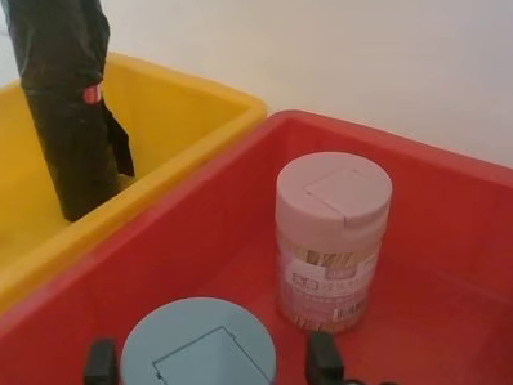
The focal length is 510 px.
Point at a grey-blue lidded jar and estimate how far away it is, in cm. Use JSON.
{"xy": [201, 384], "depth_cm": 15.2}
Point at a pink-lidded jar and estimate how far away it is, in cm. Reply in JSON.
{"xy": [331, 244], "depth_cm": 21.3}
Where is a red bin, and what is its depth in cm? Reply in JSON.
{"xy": [447, 321], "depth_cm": 25.7}
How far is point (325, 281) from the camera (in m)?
0.229
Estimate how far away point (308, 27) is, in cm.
36.5
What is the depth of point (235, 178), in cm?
27.1
